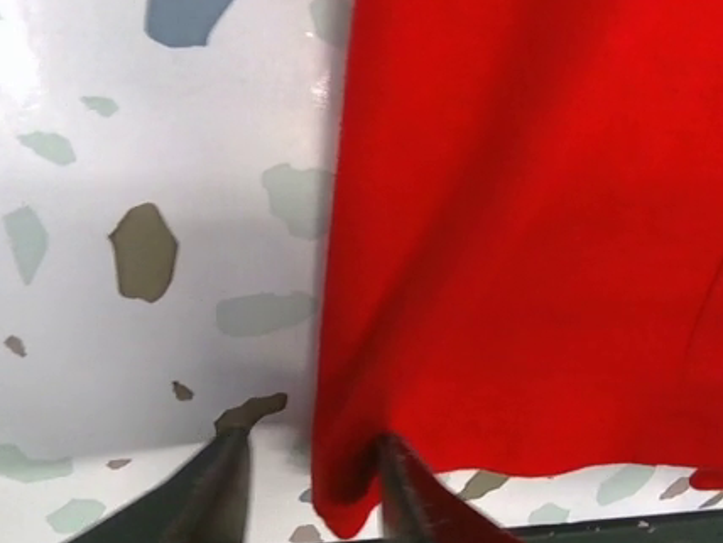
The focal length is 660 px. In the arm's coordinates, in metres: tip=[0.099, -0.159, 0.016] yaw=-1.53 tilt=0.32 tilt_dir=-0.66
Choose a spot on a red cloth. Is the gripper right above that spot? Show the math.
Red cloth: pixel (605, 225)
Where the gripper would land: (311, 436)
Gap right in the picture ≈ 0.065 m
Gap up in the picture ≈ 0.044 m
Picture right, in the arm's axes = (cos(yaw), sin(yaw)) = (cos(-1.53), sin(-1.53)) = (0.041, -0.999)
Picture up, in the arm's axes = (-sin(yaw), cos(yaw)) = (0.999, 0.041)
Move = gap right × picture right + gap up × picture up = 0.065 × (0.041, -0.999) + 0.044 × (0.999, 0.041) = (0.047, -0.063) m
Goal = tip + move = (0.099, -0.159) + (0.047, -0.063) = (0.146, -0.222) m
Distance to move = √(0.047² + (-0.063)²) = 0.079 m
Lined up (within 0.02 m)? 0.079 ≥ 0.02, so no
